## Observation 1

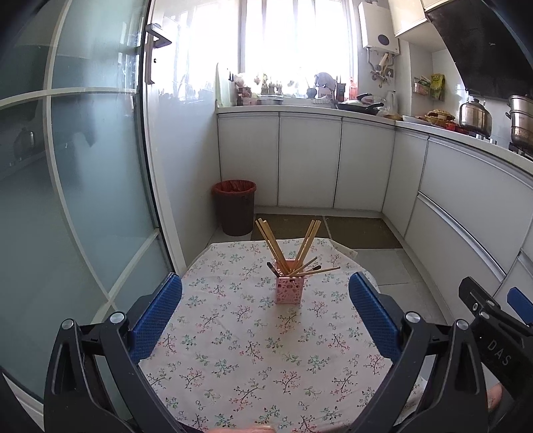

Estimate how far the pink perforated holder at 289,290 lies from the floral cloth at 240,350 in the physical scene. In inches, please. 7.7
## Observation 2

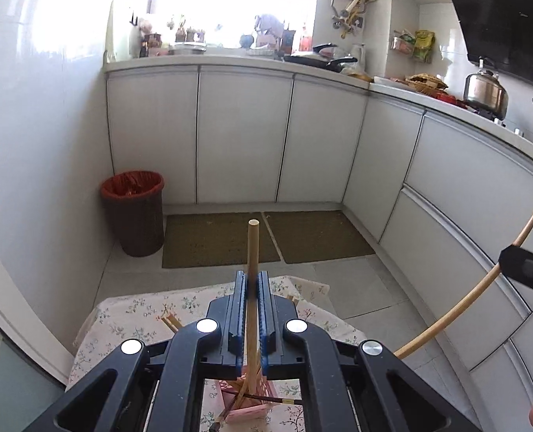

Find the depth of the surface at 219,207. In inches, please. 48.0
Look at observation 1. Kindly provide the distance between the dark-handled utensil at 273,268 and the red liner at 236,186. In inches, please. 37.1
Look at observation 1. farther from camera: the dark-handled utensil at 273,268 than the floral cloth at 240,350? Yes.
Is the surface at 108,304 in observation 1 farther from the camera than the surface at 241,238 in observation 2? No.
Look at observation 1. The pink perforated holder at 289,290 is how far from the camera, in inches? 19.8
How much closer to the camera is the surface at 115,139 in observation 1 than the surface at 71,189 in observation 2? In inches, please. 10.0
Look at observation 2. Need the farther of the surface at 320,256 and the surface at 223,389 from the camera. surface at 320,256
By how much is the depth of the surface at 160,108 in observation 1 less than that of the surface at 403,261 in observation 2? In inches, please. 12.3
